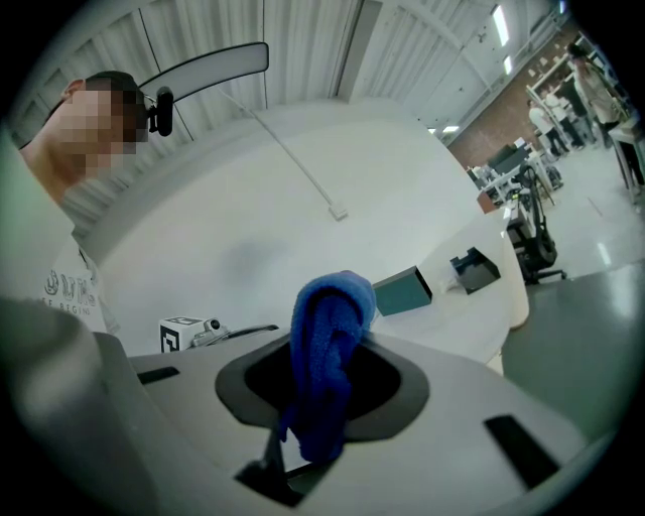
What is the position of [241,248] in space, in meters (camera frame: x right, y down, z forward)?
(-0.431, -0.034, 0.741)

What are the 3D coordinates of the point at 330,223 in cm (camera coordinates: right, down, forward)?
(3.6, -18.2, 85.9)

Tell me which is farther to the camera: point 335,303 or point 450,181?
point 450,181

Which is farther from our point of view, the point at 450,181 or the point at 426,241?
the point at 450,181

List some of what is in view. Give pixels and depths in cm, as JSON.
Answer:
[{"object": "cloth", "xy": [328, 354], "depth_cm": 7.2}]

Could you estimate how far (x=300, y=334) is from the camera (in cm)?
7.6

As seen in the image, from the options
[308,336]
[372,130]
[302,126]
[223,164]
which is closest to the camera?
[308,336]

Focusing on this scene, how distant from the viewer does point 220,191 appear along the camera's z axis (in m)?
0.788

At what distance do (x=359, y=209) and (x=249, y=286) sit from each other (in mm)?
769

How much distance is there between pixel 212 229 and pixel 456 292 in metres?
1.174

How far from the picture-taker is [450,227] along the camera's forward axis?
105.2 cm

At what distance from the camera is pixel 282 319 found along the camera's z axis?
69.8 cm

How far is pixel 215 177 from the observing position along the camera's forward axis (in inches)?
31.60

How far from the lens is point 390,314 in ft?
2.105

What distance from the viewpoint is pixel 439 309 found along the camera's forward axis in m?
0.440

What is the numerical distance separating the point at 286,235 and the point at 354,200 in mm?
478

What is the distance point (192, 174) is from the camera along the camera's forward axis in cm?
77.8

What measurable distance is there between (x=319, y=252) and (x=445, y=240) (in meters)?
1.000
